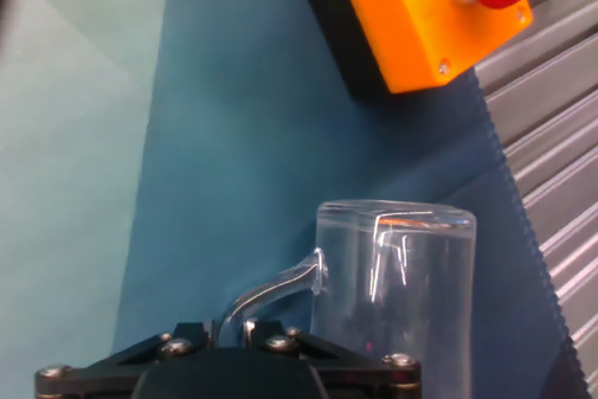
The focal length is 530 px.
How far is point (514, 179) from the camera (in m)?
0.358
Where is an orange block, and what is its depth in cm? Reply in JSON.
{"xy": [431, 32], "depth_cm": 23.6}
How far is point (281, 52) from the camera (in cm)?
27.7
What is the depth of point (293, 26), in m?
0.279
